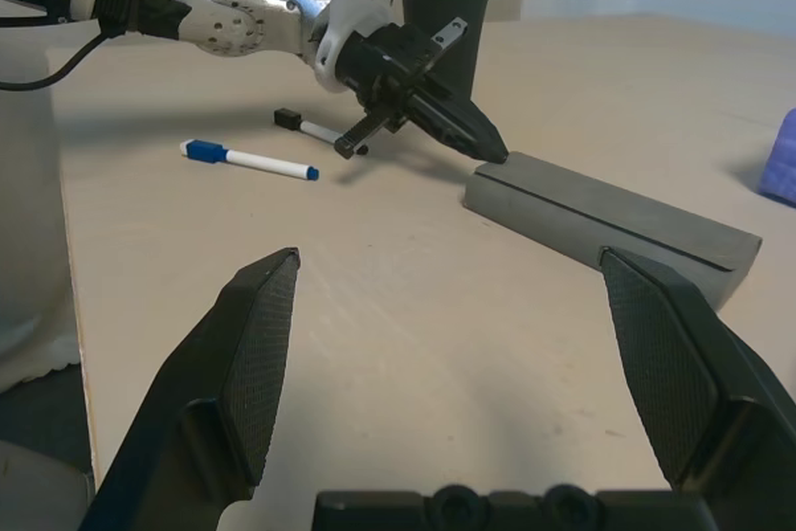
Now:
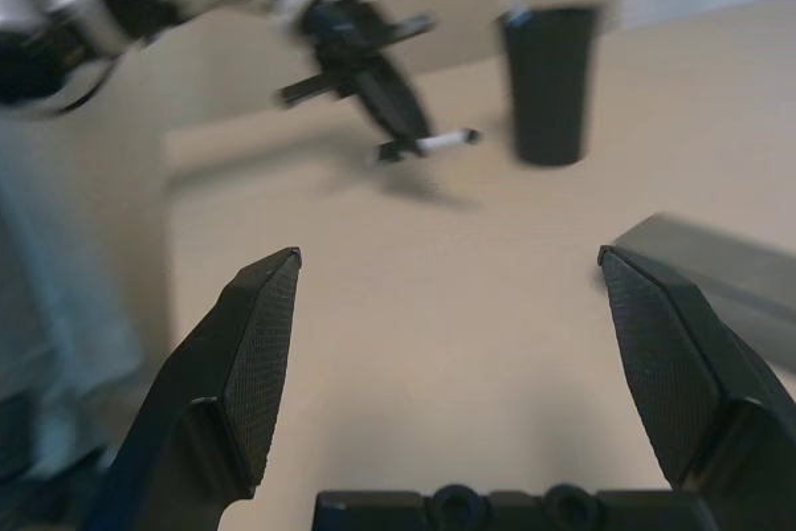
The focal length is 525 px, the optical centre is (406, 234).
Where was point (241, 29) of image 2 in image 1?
out of view
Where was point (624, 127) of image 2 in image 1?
[508, 93]
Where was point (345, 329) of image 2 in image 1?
[241, 221]
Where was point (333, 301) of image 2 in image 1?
[231, 200]
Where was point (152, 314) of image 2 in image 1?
[17, 249]
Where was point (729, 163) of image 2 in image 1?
[585, 128]
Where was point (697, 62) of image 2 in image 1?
[577, 52]
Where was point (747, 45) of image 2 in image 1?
[620, 44]
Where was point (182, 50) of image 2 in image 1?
out of view
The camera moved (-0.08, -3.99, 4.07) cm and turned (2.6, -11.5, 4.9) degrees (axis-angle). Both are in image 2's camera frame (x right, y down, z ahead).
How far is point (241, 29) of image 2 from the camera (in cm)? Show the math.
Match in image 1: out of view, so can't triangulate
Depth by eye ≈ 102.9 cm
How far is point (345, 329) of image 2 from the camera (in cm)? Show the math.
Match in image 1: (241, 221)
Lens distortion: small
With the camera's turn undone = (241, 221) rotated by (-2.6, 11.5, -4.9) degrees = (352, 254)
Disparity in y = 254 - 329 = -75 px
Pixels from centre = 254 - 234 = 20 px
Depth = (focal length × move down - pixels from centre × move ahead) / disparity = (525 × (-3.99) - 20 × 4.07) / (-75) = (-2094.75 - 81.4) / (-75) = -2176.15 / (-75) = 29.0 cm
